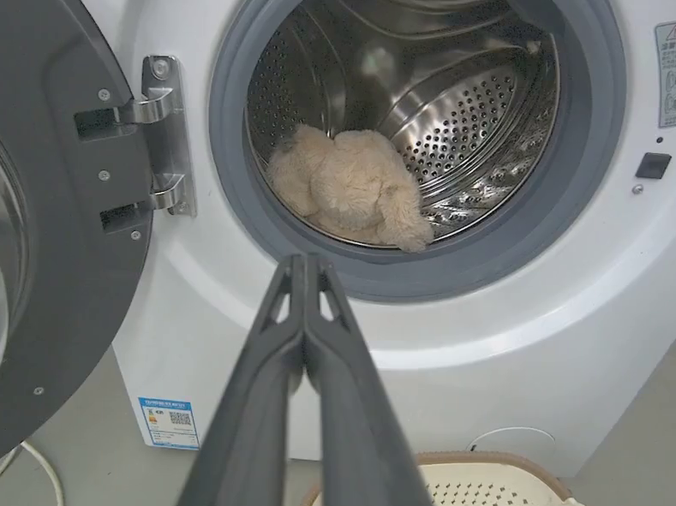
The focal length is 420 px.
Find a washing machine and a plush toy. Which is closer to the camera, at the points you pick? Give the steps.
Washing machine: pixel (45, 96), depth ≈ 26.0 cm
Plush toy: pixel (343, 181), depth ≈ 47.0 cm
Depths: 26.0 < 47.0
Answer: washing machine
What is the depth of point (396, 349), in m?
0.474
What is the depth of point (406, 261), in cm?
47.2
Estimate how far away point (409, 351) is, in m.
0.472
